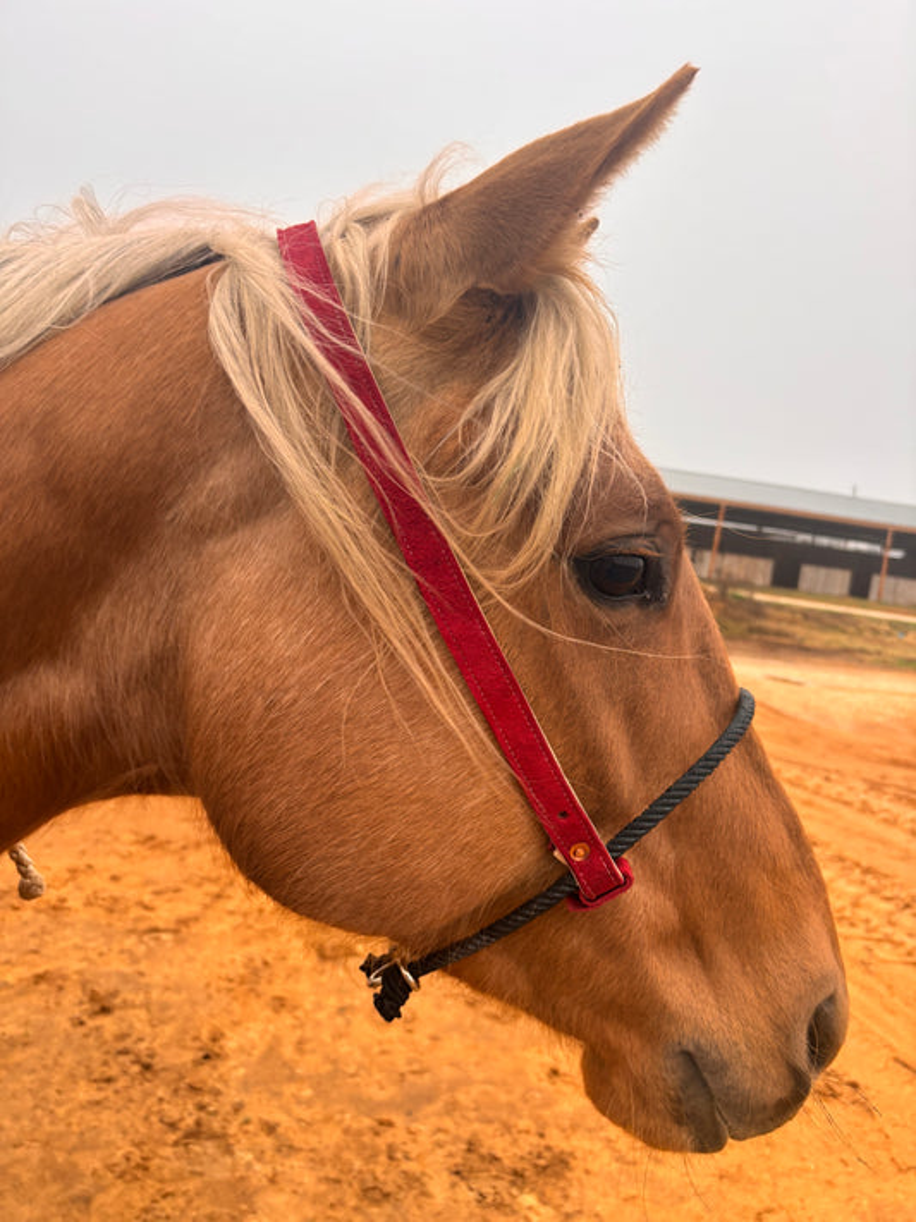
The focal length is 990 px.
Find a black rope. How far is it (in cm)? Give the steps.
Position in the image: (624, 839)
Edge pixels: (377, 1004), (751, 719)
Size in pixels = √((751 - 377)² + (1004 - 719)²) = 470 px
True size ≈ 29.5 cm
Depth = focal length × true size / size in pixels = 990 × 29.5 / 470 = 62.1 cm
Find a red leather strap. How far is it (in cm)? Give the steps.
Position in the image: (447, 578)
Edge pixels: (282, 232), (602, 903)
Size in pixels = √((602 - 282)² + (903 - 232)²) = 743 px
True size ≈ 42.8 cm
Depth = focal length × true size / size in pixels = 990 × 42.8 / 743 = 57.0 cm
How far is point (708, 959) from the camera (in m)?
0.619
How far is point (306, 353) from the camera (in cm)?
58.0
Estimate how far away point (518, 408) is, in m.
0.573
